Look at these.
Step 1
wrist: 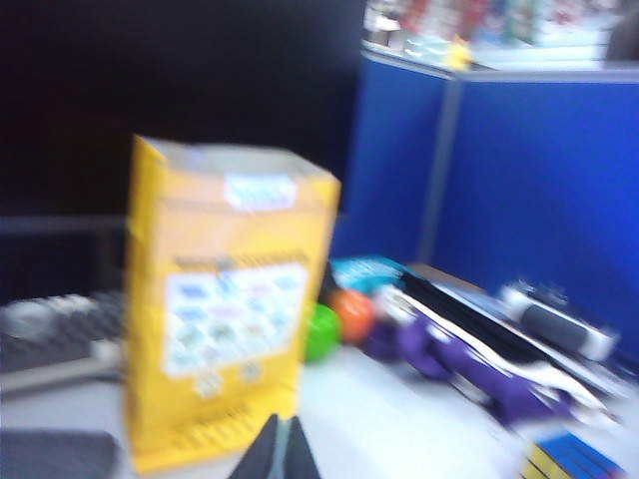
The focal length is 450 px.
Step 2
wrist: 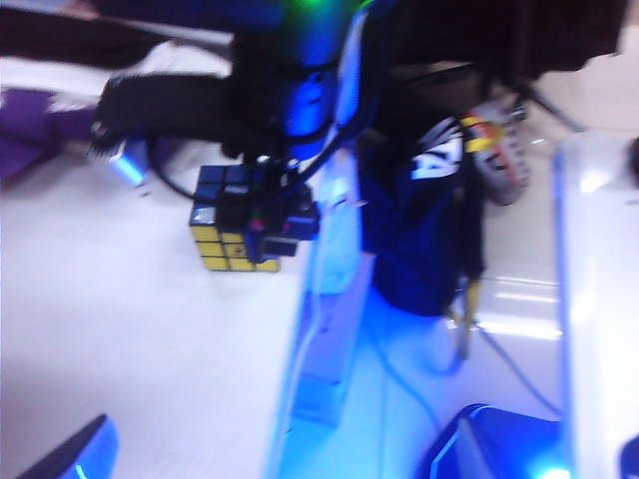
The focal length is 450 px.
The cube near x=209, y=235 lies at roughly 12.2 inches from the camera.
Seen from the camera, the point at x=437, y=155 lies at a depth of 34.2 inches.
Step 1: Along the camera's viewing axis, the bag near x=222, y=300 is 14.2 inches out.
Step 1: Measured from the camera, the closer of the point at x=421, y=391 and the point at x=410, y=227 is the point at x=421, y=391.
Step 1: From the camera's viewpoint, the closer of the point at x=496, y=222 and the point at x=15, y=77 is the point at x=15, y=77.
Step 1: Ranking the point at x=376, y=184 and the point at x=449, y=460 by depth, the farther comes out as the point at x=376, y=184.
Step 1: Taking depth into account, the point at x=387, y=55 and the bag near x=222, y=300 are 25.6 inches apart.
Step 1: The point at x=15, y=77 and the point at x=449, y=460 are 21.9 inches apart.
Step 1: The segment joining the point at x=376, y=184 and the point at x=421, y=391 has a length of 18.2 inches.
